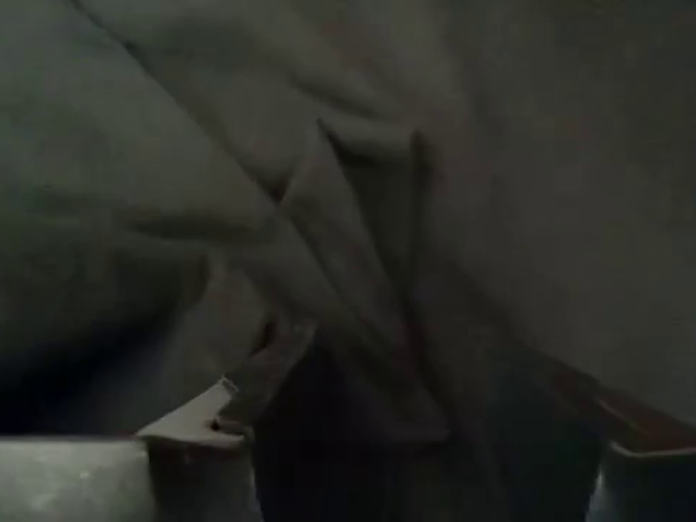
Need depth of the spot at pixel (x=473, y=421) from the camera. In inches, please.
about 4 in

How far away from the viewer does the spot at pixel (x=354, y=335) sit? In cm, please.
about 12 cm

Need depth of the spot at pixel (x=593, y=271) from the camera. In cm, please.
about 11 cm

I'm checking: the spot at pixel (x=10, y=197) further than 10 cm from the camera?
yes

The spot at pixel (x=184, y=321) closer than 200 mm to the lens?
yes

